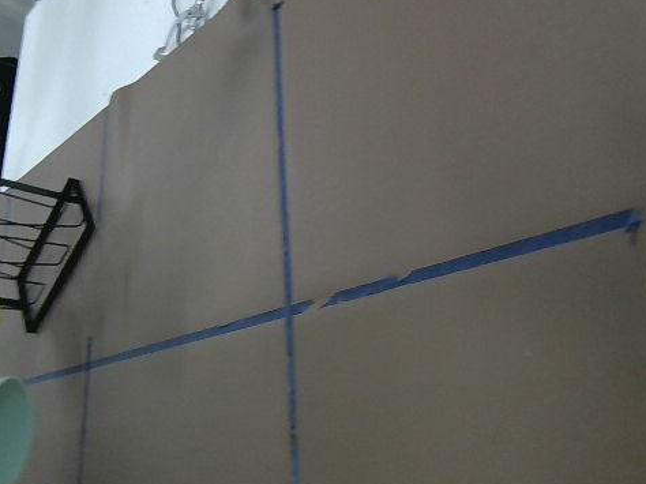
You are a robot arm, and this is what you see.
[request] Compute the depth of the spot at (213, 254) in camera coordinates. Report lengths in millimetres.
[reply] 675 mm
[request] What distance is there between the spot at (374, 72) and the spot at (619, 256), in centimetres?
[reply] 27.2 cm
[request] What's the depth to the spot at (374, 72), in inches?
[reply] 21.8 in
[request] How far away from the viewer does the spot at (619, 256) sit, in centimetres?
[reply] 37.5 cm
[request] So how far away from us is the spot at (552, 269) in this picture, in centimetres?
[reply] 40.3 cm
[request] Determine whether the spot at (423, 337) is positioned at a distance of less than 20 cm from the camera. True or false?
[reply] False
